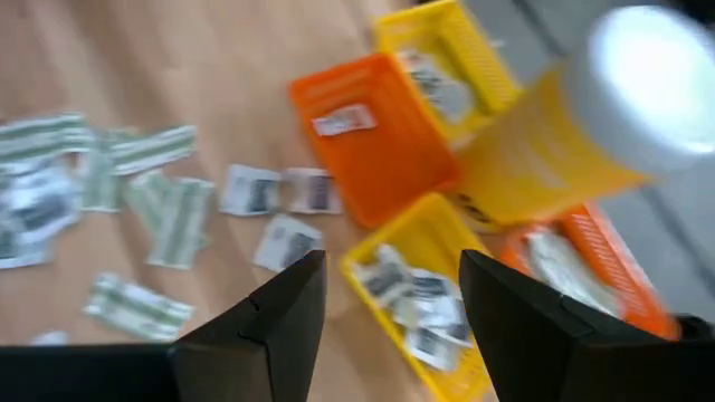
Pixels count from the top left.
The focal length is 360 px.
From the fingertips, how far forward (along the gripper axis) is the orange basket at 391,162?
around 285 mm
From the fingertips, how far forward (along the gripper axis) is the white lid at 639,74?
around 126 mm
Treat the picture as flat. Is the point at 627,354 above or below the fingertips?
below
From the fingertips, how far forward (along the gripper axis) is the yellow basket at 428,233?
around 236 mm
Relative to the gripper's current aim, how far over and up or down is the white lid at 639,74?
150 mm to the right and 51 mm up
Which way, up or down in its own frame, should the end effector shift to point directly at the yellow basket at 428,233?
down
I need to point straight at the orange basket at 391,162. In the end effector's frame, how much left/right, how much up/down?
19 mm to the right and 43 mm down
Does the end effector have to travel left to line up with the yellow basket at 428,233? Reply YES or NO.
NO
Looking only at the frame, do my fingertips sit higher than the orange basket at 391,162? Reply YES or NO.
NO
